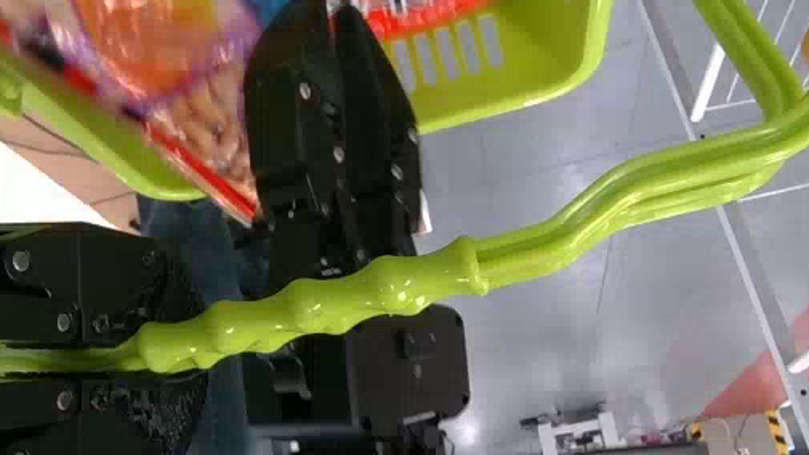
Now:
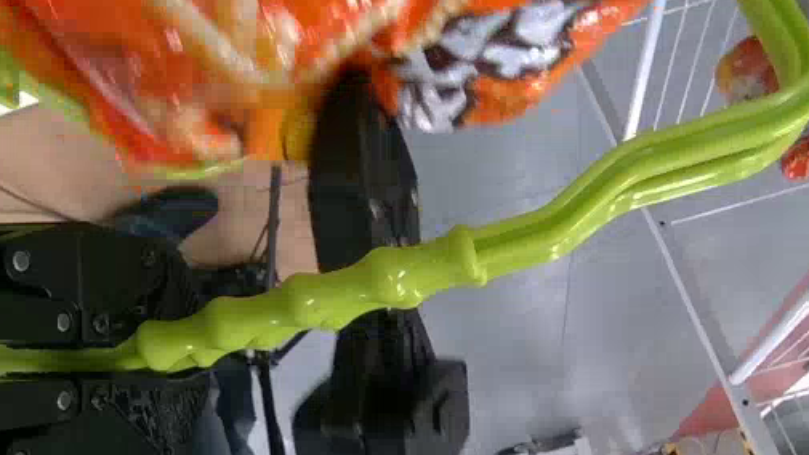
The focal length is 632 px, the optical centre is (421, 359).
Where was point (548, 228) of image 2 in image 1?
moved
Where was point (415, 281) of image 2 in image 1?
moved
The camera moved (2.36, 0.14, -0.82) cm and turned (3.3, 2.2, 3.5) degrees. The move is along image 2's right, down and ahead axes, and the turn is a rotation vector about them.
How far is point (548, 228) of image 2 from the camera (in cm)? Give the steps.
In image 1: it moved, so can't triangulate
Depth by eye ≈ 14.2 cm
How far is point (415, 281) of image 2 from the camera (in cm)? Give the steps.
In image 1: it moved, so can't triangulate
Depth by eye ≈ 14.2 cm
